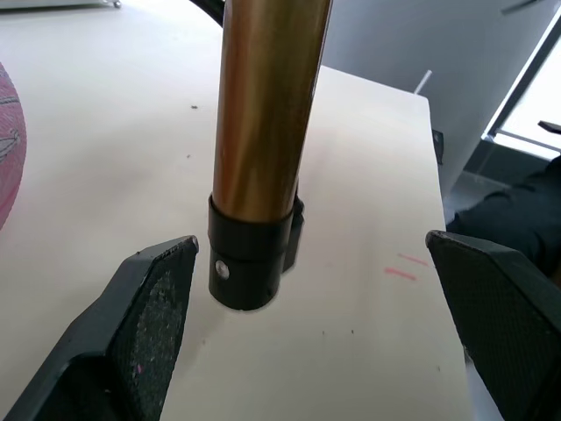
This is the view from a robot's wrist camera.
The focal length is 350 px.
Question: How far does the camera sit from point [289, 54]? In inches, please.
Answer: Somewhere near 3.2 inches.

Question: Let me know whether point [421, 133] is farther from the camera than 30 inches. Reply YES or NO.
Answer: NO

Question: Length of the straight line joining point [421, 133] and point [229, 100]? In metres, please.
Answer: Roughly 0.428 metres in a straight line.

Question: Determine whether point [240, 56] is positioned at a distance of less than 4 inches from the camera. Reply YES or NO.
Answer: YES

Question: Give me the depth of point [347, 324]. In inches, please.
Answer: Approximately 6.8 inches.

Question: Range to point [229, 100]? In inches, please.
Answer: Maybe 3.5 inches.

